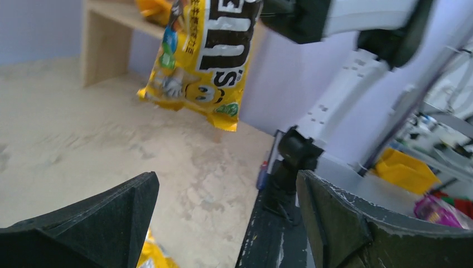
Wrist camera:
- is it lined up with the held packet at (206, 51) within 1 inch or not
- nope
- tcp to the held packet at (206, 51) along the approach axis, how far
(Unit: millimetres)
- roughly 16 millimetres
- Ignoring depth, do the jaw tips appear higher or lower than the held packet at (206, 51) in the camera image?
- lower
